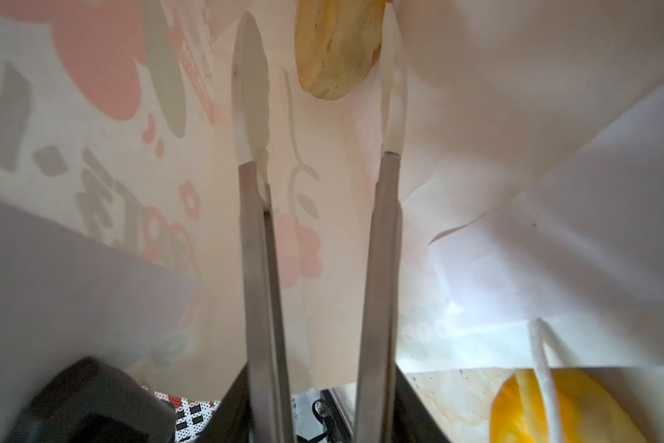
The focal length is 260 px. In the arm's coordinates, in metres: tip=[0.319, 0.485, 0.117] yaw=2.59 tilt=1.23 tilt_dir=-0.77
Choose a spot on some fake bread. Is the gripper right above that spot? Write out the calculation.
Fake bread: pixel (338, 44)
Going straight down, the gripper lands at: (313, 370)
Error right in the image ≈ -0.076 m, ignoring height (the point only appears right of the landing spot because of the viewpoint)
Error up in the image ≈ 0.126 m
Image right, in the arm's axes = (cos(yaw), sin(yaw)) = (cos(2.59), sin(2.59)) = (-0.852, 0.524)
Image up, in the arm's axes = (-sin(yaw), cos(yaw)) = (-0.524, -0.852)
Move = error right · image right + error up · image up = -0.076 · (-0.852, 0.524) + 0.126 · (-0.524, -0.852) = (-0.001, -0.147) m
New position = tip + move = (0.319, 0.485) + (-0.001, -0.147) = (0.318, 0.338) m
Distance to move = √((-0.001)² + (-0.147)²) = 0.147 m
Lined up (within 0.02 m)? 0.147 ≥ 0.02, so no
